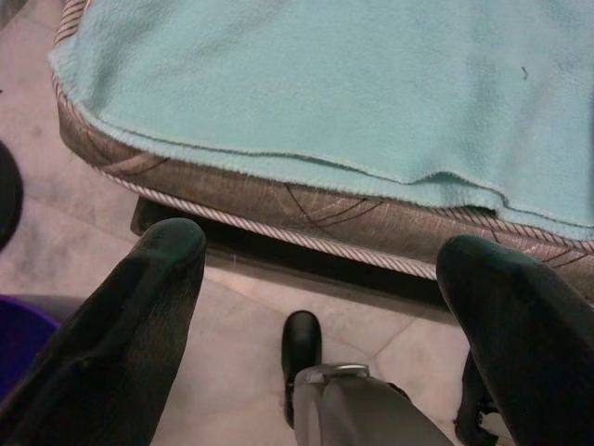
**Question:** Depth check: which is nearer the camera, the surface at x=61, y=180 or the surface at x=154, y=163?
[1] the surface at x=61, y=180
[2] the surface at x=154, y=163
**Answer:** [2]

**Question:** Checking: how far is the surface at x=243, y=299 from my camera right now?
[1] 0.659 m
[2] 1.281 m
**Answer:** [1]

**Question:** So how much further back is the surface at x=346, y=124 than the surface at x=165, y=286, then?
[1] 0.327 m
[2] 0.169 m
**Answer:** [2]

